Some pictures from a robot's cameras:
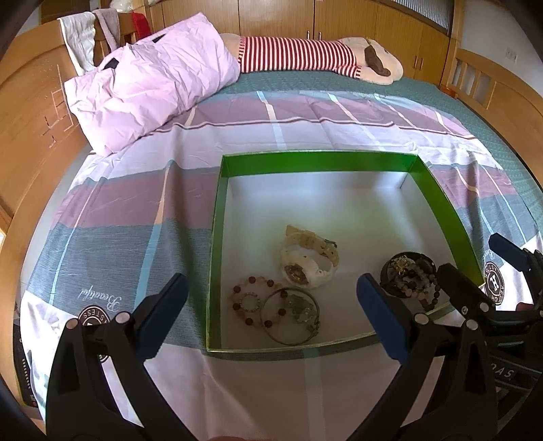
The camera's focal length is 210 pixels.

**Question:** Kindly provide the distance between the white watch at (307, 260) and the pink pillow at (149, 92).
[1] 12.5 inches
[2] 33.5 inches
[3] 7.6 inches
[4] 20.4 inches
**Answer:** [4] 20.4 inches

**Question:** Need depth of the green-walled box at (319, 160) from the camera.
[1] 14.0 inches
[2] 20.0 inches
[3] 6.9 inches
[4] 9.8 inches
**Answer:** [4] 9.8 inches

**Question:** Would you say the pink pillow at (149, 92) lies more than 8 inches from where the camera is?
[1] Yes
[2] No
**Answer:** [1] Yes

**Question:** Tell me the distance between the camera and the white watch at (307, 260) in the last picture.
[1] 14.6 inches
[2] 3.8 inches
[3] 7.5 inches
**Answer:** [3] 7.5 inches

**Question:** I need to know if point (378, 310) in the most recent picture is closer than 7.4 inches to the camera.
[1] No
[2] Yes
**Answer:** [2] Yes

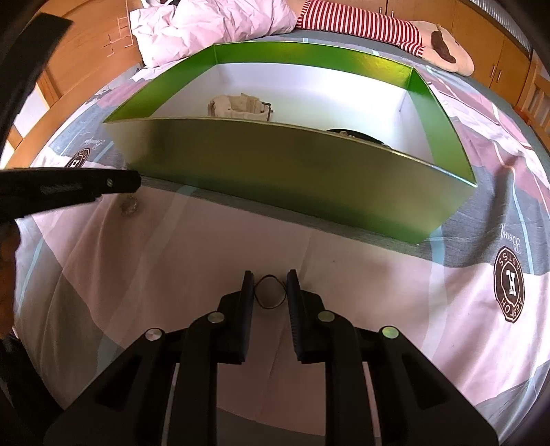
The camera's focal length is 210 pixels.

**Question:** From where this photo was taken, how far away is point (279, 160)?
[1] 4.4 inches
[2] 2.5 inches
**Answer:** [1] 4.4 inches

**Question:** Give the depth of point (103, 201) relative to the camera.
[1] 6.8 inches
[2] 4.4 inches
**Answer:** [1] 6.8 inches

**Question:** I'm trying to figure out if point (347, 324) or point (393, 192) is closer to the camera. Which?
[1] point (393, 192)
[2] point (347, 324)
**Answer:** [2] point (347, 324)

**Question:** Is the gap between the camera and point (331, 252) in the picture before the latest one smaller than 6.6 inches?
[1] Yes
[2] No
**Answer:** [2] No

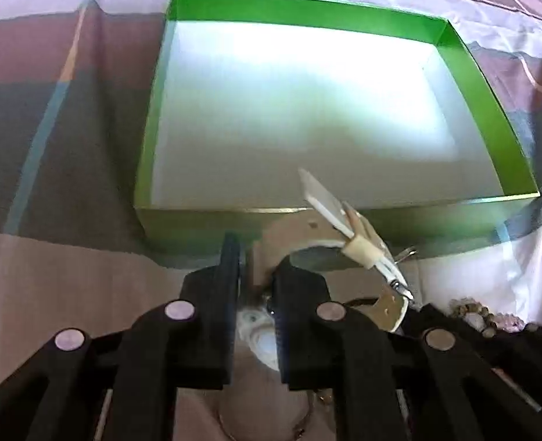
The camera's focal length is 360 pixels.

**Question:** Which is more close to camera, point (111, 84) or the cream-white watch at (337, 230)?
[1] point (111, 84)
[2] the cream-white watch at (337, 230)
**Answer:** [2] the cream-white watch at (337, 230)

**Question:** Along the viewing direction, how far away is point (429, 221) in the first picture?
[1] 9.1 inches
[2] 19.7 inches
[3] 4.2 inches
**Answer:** [1] 9.1 inches

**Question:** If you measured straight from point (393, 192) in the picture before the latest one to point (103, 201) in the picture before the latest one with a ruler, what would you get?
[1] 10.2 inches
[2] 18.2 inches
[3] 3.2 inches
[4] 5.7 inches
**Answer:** [1] 10.2 inches

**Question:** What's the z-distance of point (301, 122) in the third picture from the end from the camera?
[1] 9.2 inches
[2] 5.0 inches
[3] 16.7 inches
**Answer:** [3] 16.7 inches

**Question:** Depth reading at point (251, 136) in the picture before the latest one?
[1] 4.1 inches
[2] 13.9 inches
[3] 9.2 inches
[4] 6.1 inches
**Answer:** [1] 4.1 inches

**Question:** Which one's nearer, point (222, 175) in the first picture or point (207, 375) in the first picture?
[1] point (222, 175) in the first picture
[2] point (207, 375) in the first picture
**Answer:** [2] point (207, 375) in the first picture

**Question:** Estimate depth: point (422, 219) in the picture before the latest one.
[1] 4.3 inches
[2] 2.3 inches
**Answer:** [1] 4.3 inches

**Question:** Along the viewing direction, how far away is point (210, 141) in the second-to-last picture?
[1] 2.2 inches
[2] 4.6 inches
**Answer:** [2] 4.6 inches

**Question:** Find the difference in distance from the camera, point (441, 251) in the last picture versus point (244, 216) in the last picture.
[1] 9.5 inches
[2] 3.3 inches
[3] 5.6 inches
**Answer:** [2] 3.3 inches

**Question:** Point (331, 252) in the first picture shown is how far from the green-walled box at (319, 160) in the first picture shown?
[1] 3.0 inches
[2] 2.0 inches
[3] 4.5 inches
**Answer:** [3] 4.5 inches

